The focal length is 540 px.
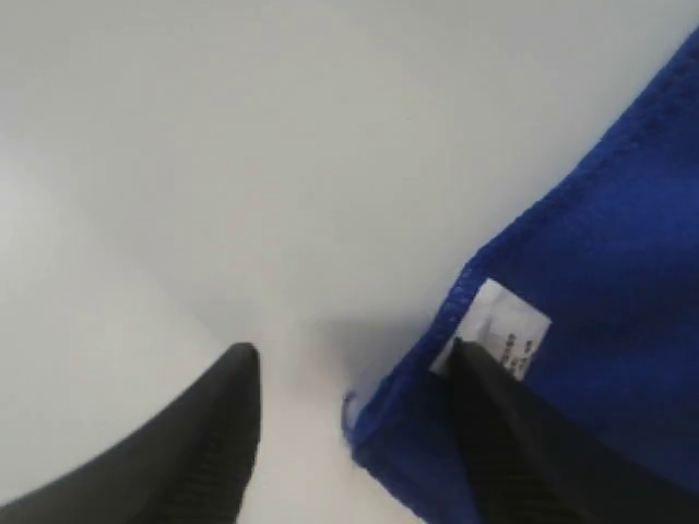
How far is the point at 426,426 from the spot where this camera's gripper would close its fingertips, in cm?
2.5

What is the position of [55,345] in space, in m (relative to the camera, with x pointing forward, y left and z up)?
(0.153, 0.082, -0.030)

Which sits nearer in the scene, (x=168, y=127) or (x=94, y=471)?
(x=94, y=471)

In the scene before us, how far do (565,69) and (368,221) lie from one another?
0.207 feet

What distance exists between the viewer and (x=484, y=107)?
5.52 inches

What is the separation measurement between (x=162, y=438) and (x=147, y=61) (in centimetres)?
10.2

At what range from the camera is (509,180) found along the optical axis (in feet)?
0.465

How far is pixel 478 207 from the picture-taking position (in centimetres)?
14.3

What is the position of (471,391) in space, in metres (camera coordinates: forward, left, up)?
(0.102, -0.023, -0.029)

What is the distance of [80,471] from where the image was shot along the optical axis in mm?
72

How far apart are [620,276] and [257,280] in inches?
3.58

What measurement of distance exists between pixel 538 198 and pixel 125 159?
111mm

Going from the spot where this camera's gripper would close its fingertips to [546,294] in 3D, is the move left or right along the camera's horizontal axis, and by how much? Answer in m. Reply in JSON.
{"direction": "right", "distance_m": 0.046}

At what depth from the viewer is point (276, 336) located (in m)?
0.149

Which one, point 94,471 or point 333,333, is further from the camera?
point 333,333

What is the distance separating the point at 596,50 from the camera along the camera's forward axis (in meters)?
0.137

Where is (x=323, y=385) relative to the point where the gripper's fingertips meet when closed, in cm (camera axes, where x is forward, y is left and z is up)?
(3.1, 0.8, -1.0)

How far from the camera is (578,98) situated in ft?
0.455

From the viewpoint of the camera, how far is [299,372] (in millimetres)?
150

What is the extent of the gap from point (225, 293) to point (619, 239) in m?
0.100

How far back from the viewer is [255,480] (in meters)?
0.153

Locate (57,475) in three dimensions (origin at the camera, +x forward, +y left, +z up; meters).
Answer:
(0.155, 0.083, -0.068)

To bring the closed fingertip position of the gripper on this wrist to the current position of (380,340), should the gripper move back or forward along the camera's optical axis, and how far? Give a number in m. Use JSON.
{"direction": "forward", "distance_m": 0.028}

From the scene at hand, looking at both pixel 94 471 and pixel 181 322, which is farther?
pixel 181 322
